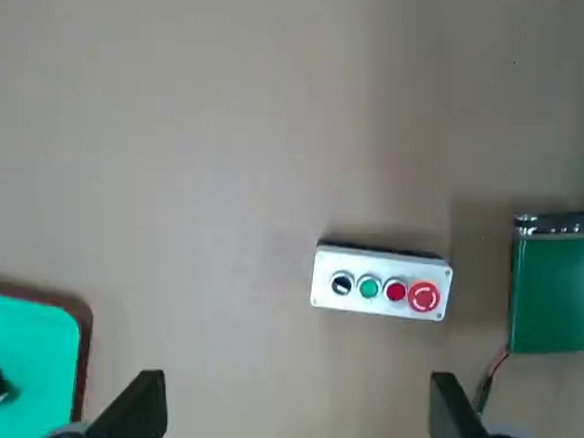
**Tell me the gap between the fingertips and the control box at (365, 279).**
396 mm, roughly.

